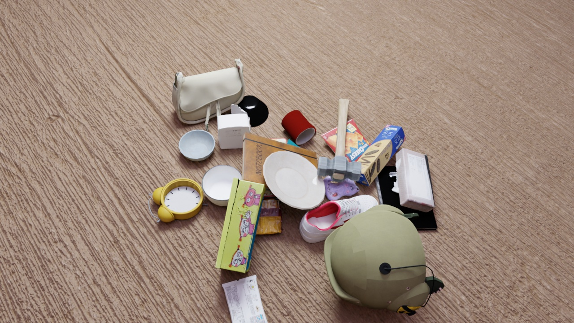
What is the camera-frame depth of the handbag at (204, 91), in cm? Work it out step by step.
Edges: (172, 101), (244, 85)
Real size parallel to the image plane ≈ 22.6 cm
Size in pixels = √((244 − 172)² + (101 − 85)²) = 74 px
Focal length ≈ 410 px
Depth = focal length × real size / size in pixels = 410 × 22.6 / 74 = 125.2 cm
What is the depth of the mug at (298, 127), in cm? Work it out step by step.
Edges: (285, 114), (309, 140)
Real size parallel to the image plane ≈ 10.9 cm
Size in pixels = √((309 − 285)² + (140 − 114)²) = 35 px
Depth = focal length × real size / size in pixels = 410 × 10.9 / 35 = 127.7 cm
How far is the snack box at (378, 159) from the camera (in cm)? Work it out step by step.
Edges: (401, 127), (357, 182)
Real size parallel to the image plane ≈ 20.8 cm
Size in pixels = √((401 − 357)² + (182 − 127)²) = 70 px
Depth = focal length × real size / size in pixels = 410 × 20.8 / 70 = 121.8 cm
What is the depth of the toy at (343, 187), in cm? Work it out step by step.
Edges: (325, 189), (359, 189)
Real size parallel to the image plane ≈ 9.8 cm
Size in pixels = 359 − 325 = 34 px
Depth = focal length × real size / size in pixels = 410 × 9.8 / 34 = 118.2 cm
